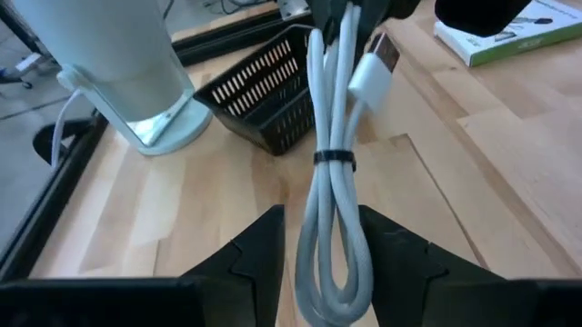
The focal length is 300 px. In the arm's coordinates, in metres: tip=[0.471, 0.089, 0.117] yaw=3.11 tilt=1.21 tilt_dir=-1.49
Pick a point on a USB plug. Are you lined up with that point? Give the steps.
USB plug: pixel (375, 67)
Going straight down, the gripper lands at: (320, 217)
Error right in the picture ≈ 0.031 m
Error up in the picture ≈ 0.034 m
Picture right, in the arm's axes = (cos(yaw), sin(yaw)) = (cos(3.11), sin(3.11)) = (-1.000, 0.032)
Picture up, in the arm's axes = (-sin(yaw), cos(yaw)) = (-0.032, -1.000)
Move = error right · picture right + error up · picture up = 0.031 · (-1.000, 0.032) + 0.034 · (-0.032, -1.000) = (-0.032, -0.033) m
Goal = tip + move = (0.471, 0.089) + (-0.032, -0.033) = (0.439, 0.056) m
Length of the move = √((-0.032)² + (-0.033)²) = 0.046 m
Lined up (within 0.02 m)? 0.046 ≥ 0.02, so no
